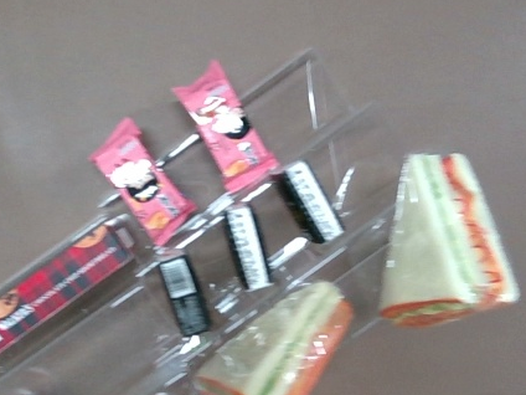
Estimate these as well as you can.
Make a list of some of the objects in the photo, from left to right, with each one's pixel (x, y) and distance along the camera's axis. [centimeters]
1. pink snack packet: [148, 191]; 48.4 cm
2. packaged food: [182, 287]; 42.2 cm
3. pink snack packet: [242, 159]; 48.6 cm
4. packaged food: [246, 241]; 41.6 cm
5. packaged food: [302, 191]; 41.3 cm
6. wrapped sandwich: [447, 258]; 33.0 cm

